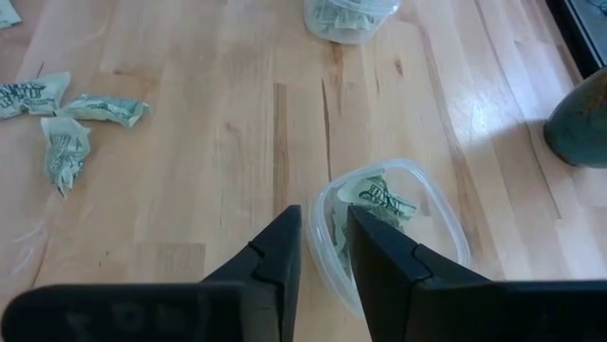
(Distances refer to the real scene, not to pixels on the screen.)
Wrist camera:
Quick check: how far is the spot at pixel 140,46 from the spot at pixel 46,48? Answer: Best guess: 6.1 cm.
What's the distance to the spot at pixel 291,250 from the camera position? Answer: The spot at pixel 291,250 sits about 7.5 cm away.
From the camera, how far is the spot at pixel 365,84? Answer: Estimated at 28.7 cm.
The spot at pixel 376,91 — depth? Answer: Roughly 28.6 cm from the viewpoint.
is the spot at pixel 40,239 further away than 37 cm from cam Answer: Nope.
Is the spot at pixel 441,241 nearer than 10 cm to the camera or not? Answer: Nope.
